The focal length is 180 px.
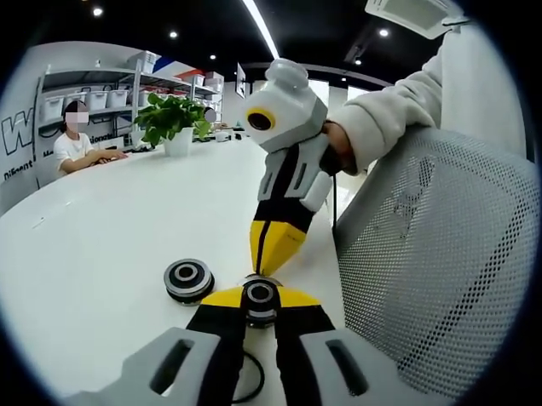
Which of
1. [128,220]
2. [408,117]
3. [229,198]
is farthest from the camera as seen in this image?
[229,198]

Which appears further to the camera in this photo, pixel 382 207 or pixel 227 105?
pixel 227 105

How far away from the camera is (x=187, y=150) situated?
751 mm

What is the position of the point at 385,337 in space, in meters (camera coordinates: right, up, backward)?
(0.093, -0.107, -0.091)

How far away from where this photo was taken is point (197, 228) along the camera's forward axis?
8.89 inches

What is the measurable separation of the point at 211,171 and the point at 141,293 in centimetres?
41.5

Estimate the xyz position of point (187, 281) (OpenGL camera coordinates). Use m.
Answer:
(-0.066, -0.062, -0.123)

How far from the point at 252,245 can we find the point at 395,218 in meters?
0.16

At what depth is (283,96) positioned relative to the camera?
133 mm

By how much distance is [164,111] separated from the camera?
0.57 metres

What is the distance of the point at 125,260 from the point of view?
0.482 feet

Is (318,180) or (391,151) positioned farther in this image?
(391,151)

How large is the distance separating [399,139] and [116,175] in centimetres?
75.7

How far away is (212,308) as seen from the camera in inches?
3.09

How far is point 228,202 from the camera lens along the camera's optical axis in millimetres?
308

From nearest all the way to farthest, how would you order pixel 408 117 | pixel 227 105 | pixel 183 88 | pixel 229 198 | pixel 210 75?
pixel 408 117 < pixel 229 198 < pixel 183 88 < pixel 210 75 < pixel 227 105

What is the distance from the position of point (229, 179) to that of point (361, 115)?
328mm

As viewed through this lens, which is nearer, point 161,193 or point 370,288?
point 370,288

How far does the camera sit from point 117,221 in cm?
21.2

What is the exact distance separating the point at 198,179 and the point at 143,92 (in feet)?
8.55

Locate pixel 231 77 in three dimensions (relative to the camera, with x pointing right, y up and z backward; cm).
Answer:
(-124.3, 402.7, -464.0)

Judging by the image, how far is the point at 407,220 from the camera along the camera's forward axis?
0.14m

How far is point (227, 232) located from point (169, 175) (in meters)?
0.33
